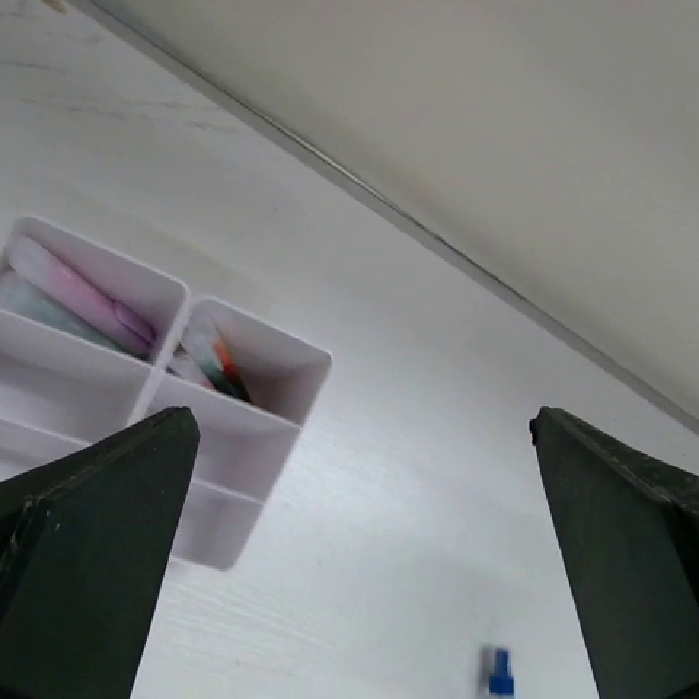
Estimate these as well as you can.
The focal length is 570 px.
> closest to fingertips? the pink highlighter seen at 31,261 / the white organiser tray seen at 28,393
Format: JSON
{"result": "pink highlighter"}
